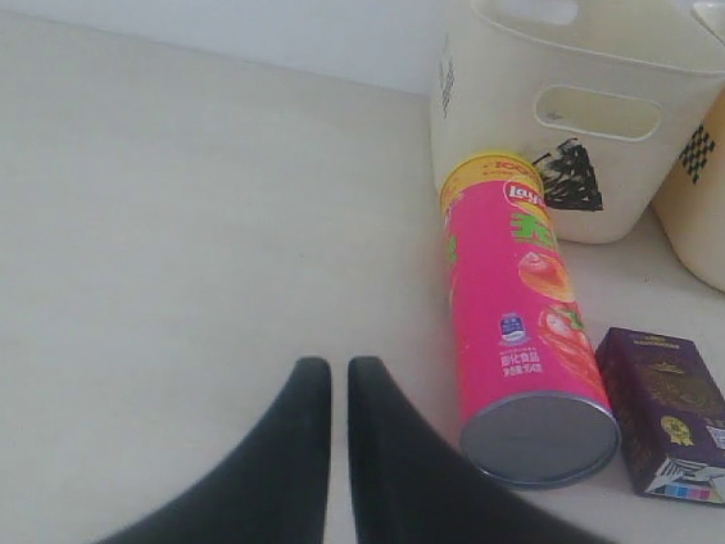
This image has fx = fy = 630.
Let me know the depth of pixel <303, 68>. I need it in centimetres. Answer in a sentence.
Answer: The camera sees pixel <303, 68> at a depth of 65.0 cm.
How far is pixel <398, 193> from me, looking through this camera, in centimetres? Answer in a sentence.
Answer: Looking through the camera, pixel <398, 193> is about 49.7 cm away.
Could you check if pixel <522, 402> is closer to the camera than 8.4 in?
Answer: No
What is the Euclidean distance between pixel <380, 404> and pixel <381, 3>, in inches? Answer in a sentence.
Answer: Pixel <381, 3> lies at a distance from pixel <380, 404> of about 22.8 in.
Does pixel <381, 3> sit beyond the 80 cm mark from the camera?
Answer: No
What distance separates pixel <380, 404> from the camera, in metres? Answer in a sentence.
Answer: In camera coordinates, pixel <380, 404> has a depth of 0.093 m.
